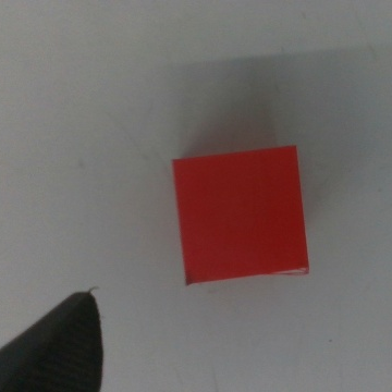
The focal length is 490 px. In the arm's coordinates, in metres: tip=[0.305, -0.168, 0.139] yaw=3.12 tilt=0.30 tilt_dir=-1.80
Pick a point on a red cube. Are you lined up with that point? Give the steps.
Red cube: pixel (239, 213)
Going straight down, the gripper lands at: (239, 256)
Offset right in the image ≈ 0.001 m
Offset up in the image ≈ 0.016 m
Image right, in the arm's axes = (cos(yaw), sin(yaw)) = (cos(3.12), sin(3.12)) = (-1.000, 0.022)
Image up, in the arm's axes = (-sin(yaw), cos(yaw)) = (-0.022, -1.000)
Move = offset right * image right + offset up * image up = 0.001 * (-1.000, 0.022) + 0.016 * (-0.022, -1.000) = (-0.001, -0.016) m
Target = tip + move = (0.305, -0.168) + (-0.001, -0.016) = (0.304, -0.184) m
Distance to move = sqrt((-0.001)^2 + (-0.016)^2) = 0.016 m
Lined up (within 0.02 m)? 0.016 < 0.02, so yes
